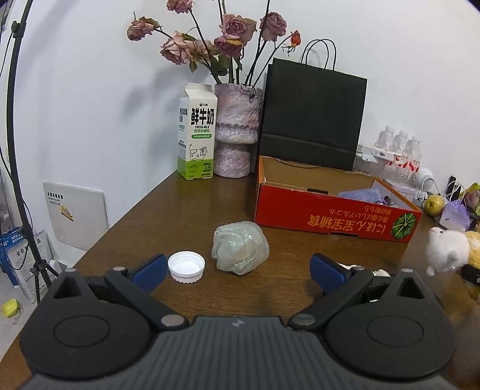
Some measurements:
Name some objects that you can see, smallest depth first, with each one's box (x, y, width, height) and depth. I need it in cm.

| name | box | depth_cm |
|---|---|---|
| crumpled plastic bag | [212, 221, 57, 54] | 22.4 |
| white plastic cap | [168, 251, 37, 32] | 22.7 |
| red cardboard box | [255, 156, 167, 86] | 33.1 |
| dried pink rose | [219, 14, 37, 32] | 34.7 |
| dried pink rose | [160, 31, 33, 34] | 35.7 |
| dried pink rose | [260, 12, 27, 29] | 35.9 |
| dried pink rose | [127, 20, 27, 21] | 36.9 |
| dried pink rose | [214, 36, 28, 22] | 39.1 |
| milk carton | [177, 83, 40, 97] | 46.4 |
| white plastic cap | [185, 83, 27, 9] | 49.2 |
| pink marbled vase | [214, 83, 49, 95] | 49.4 |
| black paper bag | [258, 59, 109, 111] | 49.9 |
| clear plastic bottle | [374, 126, 20, 25] | 57.6 |

